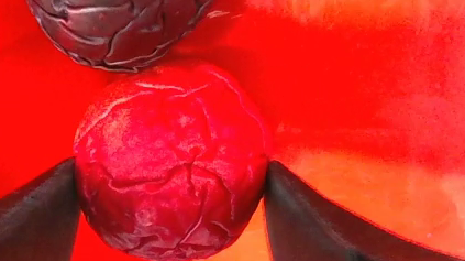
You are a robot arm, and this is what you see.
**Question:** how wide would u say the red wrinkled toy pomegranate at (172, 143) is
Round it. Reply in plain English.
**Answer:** For the red wrinkled toy pomegranate at (172, 143), the width is 6 cm.

